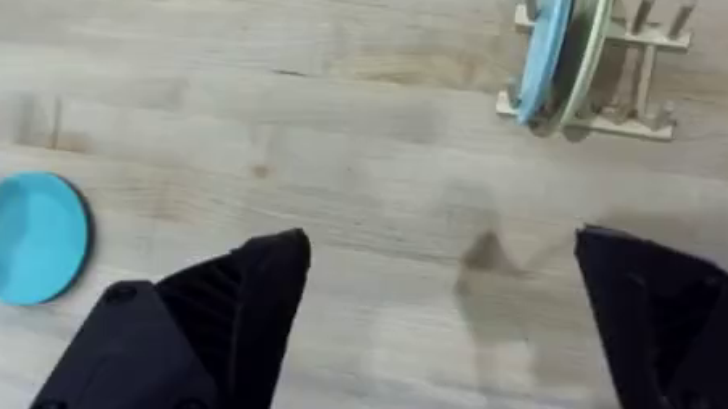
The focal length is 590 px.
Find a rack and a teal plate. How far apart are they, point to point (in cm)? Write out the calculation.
Rack: at (609, 73), depth ≈ 44.1 cm
Teal plate: at (28, 235), depth ≈ 51.6 cm
Gap across the image ≈ 50.4 cm
Depth gap = 51.6 - 44.1 = 7.5 cm
Total distance = sqrt(gap across the image^2 + depth gap^2) = sqrt(50.4^2 + 7.5^2) = 51.0 cm
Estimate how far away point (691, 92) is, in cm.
43.2
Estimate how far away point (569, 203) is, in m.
0.440
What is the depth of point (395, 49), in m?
0.475
